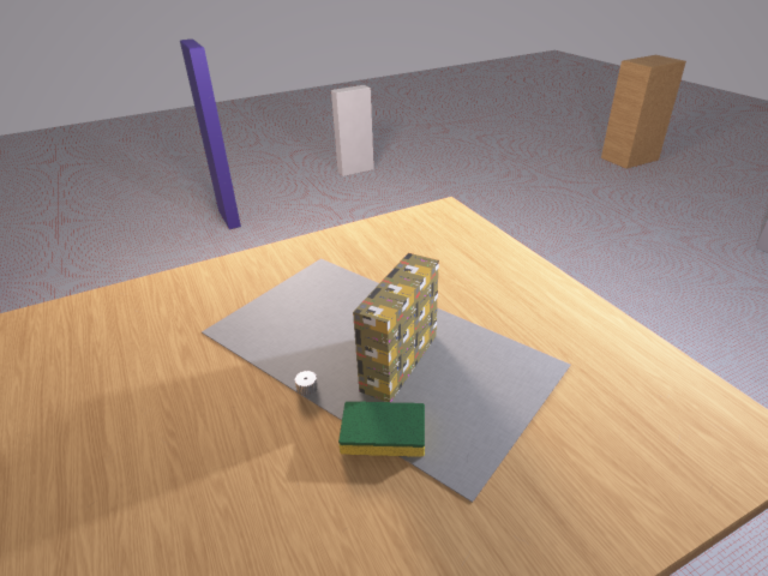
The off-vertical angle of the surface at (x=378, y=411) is 90 deg.
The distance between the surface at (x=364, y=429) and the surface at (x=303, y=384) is 13.3 cm.
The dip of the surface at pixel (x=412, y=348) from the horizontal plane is 90 deg.
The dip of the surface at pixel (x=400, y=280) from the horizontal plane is 0 deg.
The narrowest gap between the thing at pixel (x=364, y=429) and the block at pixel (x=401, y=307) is 2.1 cm.
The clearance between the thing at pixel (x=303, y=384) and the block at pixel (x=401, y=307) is 6.5 cm.
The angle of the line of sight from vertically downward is 55 deg.
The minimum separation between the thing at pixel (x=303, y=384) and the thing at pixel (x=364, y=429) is 6.7 cm.
